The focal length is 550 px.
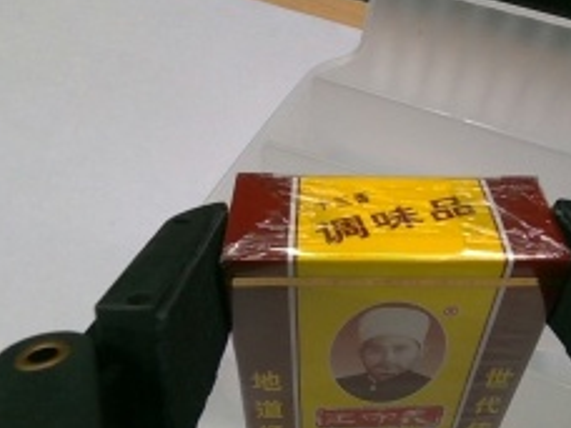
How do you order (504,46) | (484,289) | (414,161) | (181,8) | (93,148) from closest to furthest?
1. (484,289)
2. (504,46)
3. (414,161)
4. (93,148)
5. (181,8)

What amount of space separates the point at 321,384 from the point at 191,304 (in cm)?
3.4

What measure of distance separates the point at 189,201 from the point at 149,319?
0.676ft

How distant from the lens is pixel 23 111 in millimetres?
310

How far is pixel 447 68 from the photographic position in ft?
0.774

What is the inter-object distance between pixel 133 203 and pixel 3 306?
6.8 centimetres

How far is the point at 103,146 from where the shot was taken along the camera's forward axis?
29.3 cm

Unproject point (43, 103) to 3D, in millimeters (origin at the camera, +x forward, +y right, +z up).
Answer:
(314, -132, 61)

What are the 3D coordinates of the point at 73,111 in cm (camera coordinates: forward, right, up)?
(31.0, -11.5, 5.6)

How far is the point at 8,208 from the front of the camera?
0.871ft

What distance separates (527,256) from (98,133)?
261 mm

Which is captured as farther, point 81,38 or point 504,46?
point 81,38

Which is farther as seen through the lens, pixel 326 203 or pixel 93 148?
pixel 93 148

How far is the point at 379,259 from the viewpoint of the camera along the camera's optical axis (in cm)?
8.1

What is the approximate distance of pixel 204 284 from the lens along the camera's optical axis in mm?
80

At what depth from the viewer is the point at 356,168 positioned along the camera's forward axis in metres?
0.255

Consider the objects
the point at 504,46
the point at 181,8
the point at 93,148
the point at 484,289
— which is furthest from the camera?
the point at 181,8

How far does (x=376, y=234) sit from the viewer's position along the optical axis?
0.084 m

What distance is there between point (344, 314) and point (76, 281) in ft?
0.593

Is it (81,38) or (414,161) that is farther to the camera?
(81,38)

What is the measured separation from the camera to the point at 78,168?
11.11 inches

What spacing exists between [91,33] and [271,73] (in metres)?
0.121

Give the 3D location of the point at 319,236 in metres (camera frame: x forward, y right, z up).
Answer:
(0.084, 0.005, -0.003)
